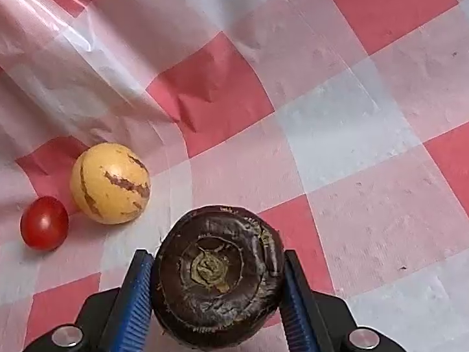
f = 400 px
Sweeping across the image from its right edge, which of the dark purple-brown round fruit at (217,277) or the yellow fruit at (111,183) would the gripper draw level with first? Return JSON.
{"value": "the dark purple-brown round fruit"}

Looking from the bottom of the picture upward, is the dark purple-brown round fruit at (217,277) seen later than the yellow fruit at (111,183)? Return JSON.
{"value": "no"}

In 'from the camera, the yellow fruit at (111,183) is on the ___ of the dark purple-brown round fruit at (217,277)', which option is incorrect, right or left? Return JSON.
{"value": "right"}

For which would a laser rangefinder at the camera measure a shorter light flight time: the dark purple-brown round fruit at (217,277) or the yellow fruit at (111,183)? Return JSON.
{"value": "the dark purple-brown round fruit"}

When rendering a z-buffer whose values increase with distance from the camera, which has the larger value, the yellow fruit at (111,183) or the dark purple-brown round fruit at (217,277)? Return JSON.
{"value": "the yellow fruit"}

